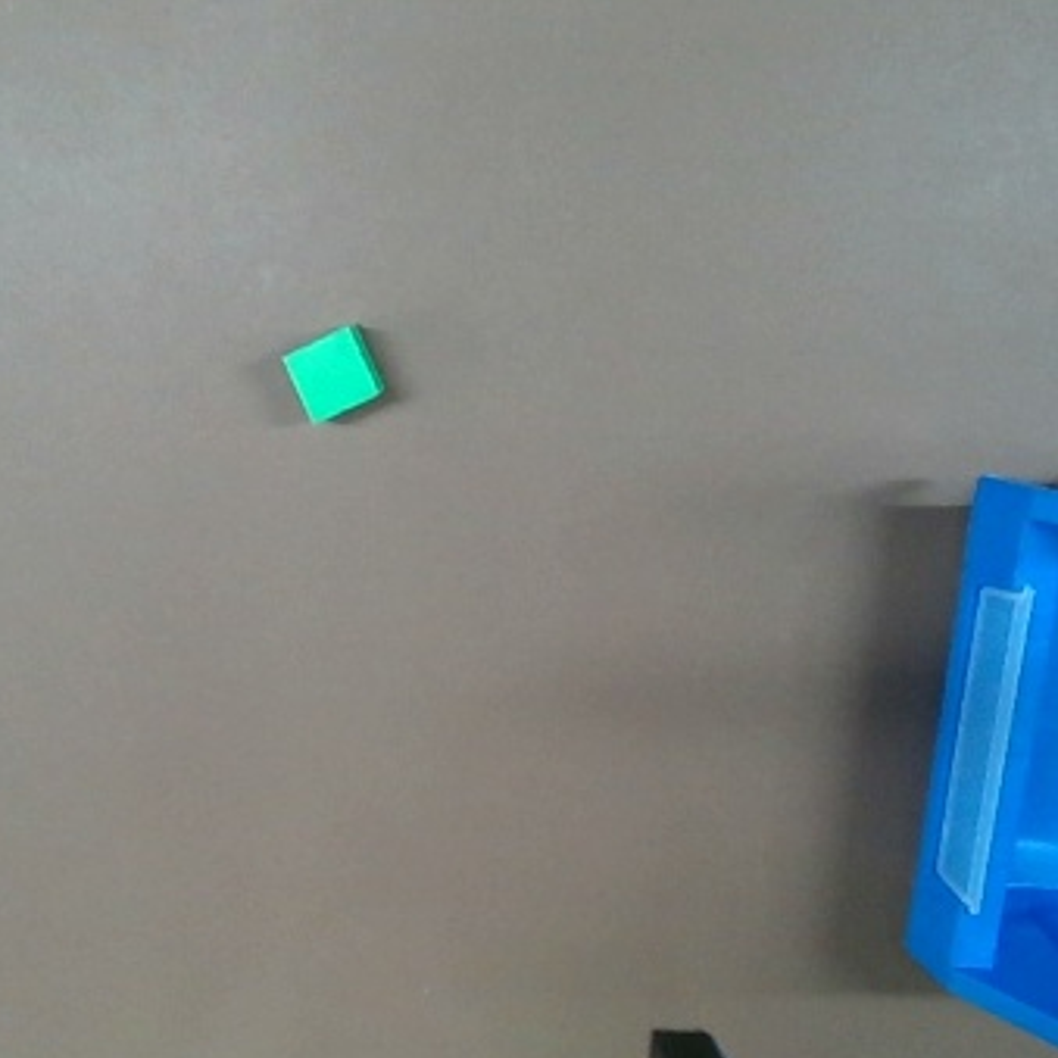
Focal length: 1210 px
Which vertical line of a 3x3 composition grid lies closer to the green cube near <332, 372>: left or right?
[A] right
[B] left
=> B
With col = int(2 * x / width), which index would the green cube near <332, 372> get, column 0 or column 1?
[A] column 1
[B] column 0
=> B
